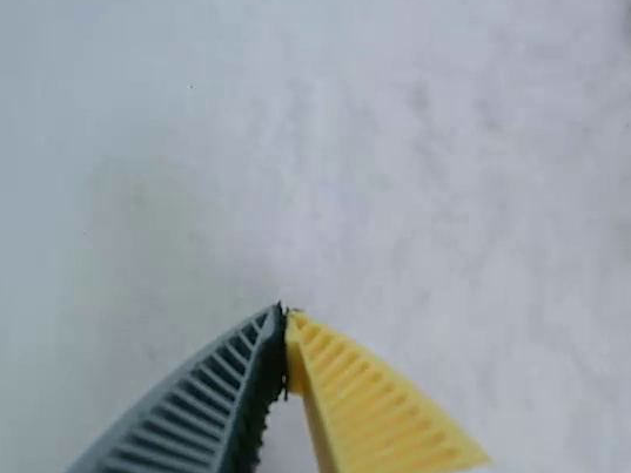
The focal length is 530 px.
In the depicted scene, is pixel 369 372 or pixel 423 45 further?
pixel 423 45

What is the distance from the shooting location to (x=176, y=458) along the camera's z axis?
8.6 cm

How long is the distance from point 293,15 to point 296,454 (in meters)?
0.18

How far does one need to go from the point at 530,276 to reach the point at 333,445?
0.344 ft

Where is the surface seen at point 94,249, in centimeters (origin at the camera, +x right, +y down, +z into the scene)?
(-9.1, 0.5, 22.0)

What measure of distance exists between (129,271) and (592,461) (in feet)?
0.56

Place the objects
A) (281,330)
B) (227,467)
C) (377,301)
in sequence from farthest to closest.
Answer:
(377,301) → (281,330) → (227,467)

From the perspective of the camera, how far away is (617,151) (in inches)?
6.91

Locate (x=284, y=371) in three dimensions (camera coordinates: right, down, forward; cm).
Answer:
(-0.7, 3.2, 12.4)

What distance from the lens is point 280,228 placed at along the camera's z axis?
0.663ft

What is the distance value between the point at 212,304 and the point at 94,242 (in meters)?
0.06

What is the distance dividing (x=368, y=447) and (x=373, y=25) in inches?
7.27

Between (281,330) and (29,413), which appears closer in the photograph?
(281,330)

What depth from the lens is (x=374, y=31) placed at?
0.731 feet

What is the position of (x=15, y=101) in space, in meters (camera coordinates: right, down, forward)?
(-0.152, -0.069, 0.271)

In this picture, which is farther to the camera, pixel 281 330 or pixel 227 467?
pixel 281 330

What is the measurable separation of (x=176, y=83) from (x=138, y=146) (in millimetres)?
35

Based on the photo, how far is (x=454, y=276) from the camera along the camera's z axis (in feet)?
0.58

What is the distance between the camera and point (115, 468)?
3.24 inches

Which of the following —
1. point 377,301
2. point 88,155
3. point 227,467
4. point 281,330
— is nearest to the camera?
point 227,467

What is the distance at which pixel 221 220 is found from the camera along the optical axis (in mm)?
211

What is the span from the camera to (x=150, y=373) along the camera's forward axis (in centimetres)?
19.5

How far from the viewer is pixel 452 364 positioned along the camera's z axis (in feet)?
0.54
